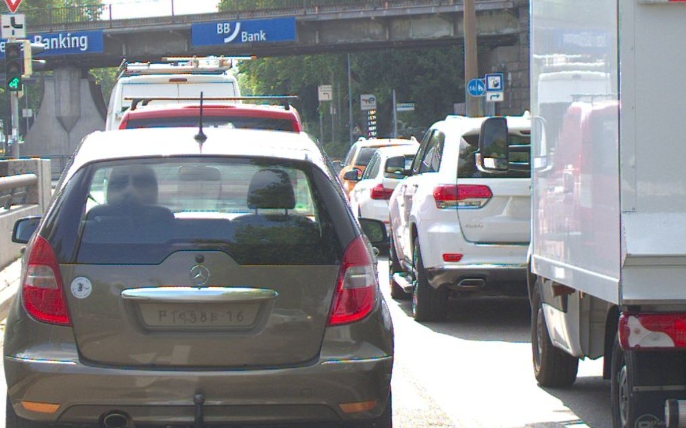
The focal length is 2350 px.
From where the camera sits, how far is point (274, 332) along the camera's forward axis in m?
10.1

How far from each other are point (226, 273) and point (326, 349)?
0.55m

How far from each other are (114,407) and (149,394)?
160 millimetres

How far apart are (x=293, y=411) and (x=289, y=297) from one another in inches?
19.5

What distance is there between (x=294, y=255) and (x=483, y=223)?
929 cm

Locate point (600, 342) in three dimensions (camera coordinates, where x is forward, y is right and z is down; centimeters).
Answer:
(1346, 146, 73)

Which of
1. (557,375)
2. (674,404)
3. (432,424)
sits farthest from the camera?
(557,375)

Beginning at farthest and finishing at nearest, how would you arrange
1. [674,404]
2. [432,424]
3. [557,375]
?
[557,375]
[432,424]
[674,404]

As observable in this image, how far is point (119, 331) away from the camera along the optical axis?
402 inches

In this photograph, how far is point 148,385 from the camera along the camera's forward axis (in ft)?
33.3

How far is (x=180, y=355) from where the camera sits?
402 inches

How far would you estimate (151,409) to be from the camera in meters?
10.1

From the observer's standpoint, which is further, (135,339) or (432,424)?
(432,424)

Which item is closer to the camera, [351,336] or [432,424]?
[351,336]

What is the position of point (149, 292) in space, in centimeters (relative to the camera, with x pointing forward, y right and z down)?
(1018, -84, 34)

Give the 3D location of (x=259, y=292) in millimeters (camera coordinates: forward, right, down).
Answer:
(10198, -363, 342)

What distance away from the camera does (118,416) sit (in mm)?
10187

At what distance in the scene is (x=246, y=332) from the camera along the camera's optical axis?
10.3 meters

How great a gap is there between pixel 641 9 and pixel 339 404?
7.01 feet

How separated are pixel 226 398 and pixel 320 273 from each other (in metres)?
0.68

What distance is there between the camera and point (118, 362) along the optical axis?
33.5ft

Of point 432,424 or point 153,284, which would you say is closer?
point 153,284

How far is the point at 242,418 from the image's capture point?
33.2 ft
